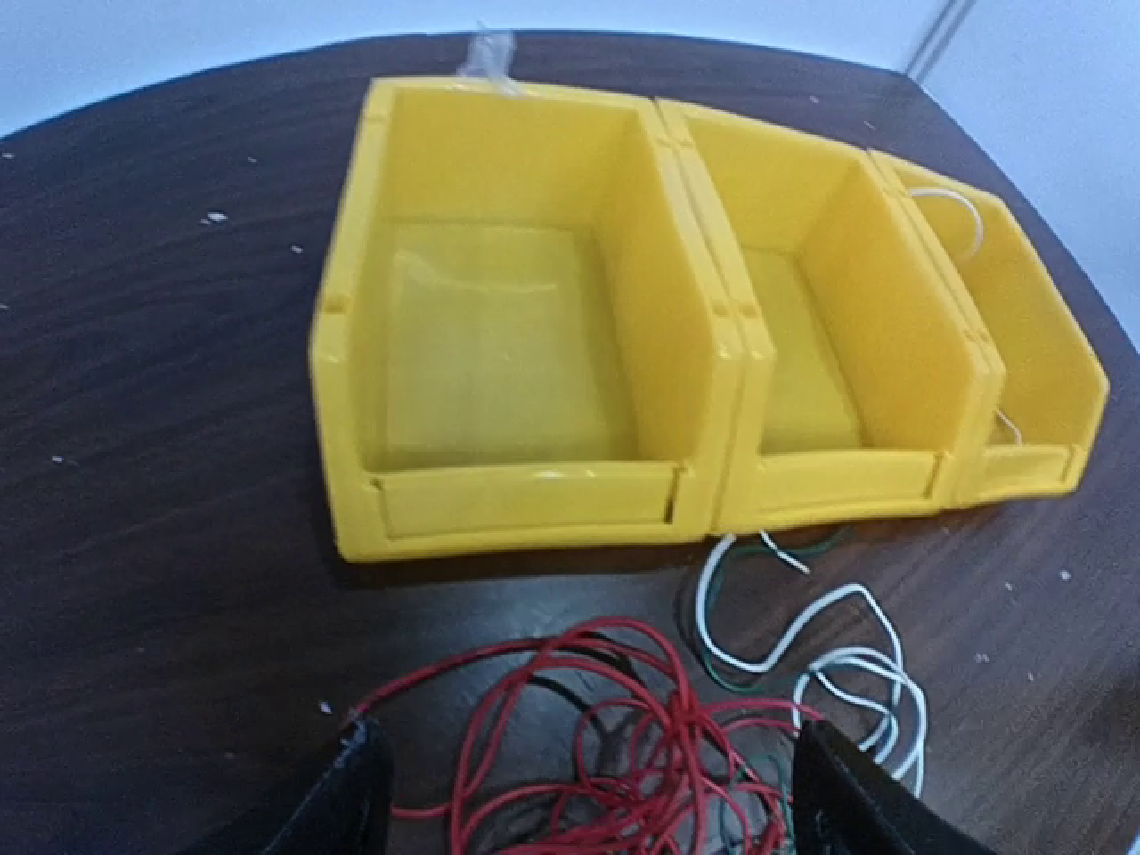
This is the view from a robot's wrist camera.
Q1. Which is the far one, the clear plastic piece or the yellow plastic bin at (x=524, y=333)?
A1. The yellow plastic bin.

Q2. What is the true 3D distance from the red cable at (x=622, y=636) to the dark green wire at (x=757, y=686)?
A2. 5.7 centimetres.

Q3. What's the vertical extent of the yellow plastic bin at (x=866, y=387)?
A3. 8.0 centimetres.

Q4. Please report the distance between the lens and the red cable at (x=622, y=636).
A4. 20.6 centimetres.

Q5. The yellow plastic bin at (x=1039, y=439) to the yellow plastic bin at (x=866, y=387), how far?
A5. 12.4 centimetres.

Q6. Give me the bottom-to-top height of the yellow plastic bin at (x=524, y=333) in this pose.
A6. 8.0 centimetres.

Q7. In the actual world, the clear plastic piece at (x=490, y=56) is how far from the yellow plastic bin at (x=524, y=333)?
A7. 11.8 centimetres.

